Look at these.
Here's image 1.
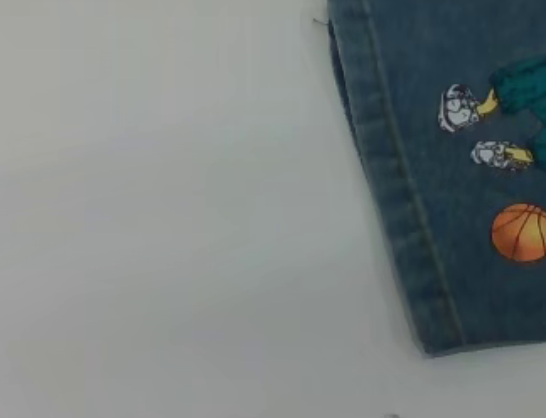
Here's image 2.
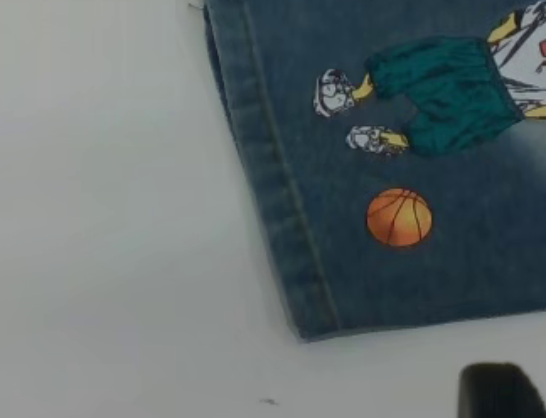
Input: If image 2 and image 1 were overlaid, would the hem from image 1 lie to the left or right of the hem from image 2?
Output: Right.
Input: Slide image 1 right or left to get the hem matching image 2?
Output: Left.
